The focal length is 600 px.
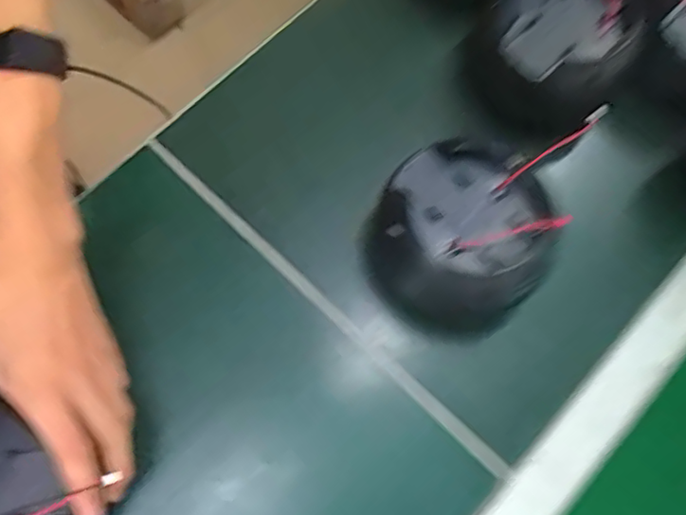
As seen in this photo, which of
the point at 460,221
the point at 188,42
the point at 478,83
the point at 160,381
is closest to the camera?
the point at 460,221

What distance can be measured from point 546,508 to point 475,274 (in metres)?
0.197

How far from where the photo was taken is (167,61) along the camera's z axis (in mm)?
1423

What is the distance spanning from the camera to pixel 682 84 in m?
0.497

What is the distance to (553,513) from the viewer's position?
1.514ft

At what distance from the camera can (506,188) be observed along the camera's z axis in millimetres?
422

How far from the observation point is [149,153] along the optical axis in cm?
51.0

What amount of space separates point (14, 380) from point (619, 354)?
1.380ft

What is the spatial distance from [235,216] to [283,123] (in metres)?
0.117

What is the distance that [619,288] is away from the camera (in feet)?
1.584

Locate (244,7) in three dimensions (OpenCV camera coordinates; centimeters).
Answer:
(-24.1, -61.6, 147.6)

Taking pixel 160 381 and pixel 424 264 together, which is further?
pixel 160 381

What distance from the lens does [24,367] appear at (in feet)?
1.166

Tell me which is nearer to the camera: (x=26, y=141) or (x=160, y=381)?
(x=26, y=141)

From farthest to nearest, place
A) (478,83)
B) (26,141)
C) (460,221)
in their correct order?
(478,83) > (460,221) > (26,141)

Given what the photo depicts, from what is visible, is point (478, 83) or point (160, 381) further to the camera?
point (160, 381)

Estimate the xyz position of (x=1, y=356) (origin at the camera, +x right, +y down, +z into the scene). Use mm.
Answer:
(-201, 58, 353)

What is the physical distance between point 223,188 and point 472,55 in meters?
0.239

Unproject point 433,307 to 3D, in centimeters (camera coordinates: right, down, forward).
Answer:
(6.9, 3.8, 45.6)

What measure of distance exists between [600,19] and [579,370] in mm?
277

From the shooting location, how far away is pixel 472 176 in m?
0.431

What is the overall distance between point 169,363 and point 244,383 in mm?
74

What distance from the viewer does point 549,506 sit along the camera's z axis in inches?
18.17
